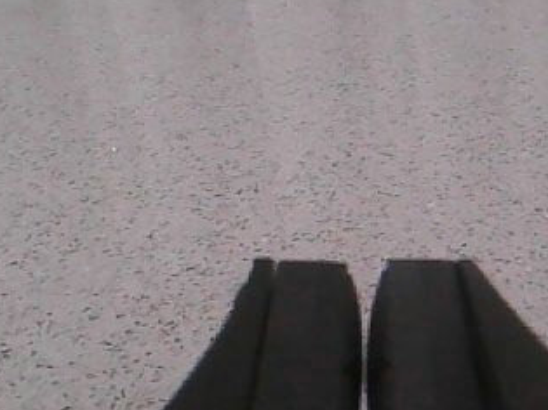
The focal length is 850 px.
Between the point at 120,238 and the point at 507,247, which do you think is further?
the point at 120,238

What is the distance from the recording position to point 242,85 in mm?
481

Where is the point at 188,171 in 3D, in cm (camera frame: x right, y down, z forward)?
(-3.8, -1.5, 38.6)

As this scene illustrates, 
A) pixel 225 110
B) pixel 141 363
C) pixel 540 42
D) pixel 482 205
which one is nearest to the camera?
pixel 141 363

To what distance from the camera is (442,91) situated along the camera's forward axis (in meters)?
0.441

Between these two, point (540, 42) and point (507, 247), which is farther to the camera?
point (540, 42)

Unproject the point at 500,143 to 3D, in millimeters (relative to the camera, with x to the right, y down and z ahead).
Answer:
(101, -27, 374)

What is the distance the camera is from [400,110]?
42.3 centimetres

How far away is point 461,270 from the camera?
0.363 feet

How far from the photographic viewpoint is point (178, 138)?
16.66 inches

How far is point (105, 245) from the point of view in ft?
1.095

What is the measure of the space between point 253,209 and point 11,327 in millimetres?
99

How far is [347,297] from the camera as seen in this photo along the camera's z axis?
0.106 metres

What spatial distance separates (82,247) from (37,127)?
142 millimetres

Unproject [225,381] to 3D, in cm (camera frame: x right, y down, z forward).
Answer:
(-0.5, 1.7, 8.8)

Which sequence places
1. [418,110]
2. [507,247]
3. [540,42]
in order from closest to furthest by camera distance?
[507,247] → [418,110] → [540,42]

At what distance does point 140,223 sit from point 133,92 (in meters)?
0.163

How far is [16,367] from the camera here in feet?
0.899

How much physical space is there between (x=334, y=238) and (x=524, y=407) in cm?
23.9

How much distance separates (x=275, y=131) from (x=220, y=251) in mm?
111

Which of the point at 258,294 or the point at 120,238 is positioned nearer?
the point at 258,294

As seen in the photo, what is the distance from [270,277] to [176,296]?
19.0 centimetres

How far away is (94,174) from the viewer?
39.6 cm
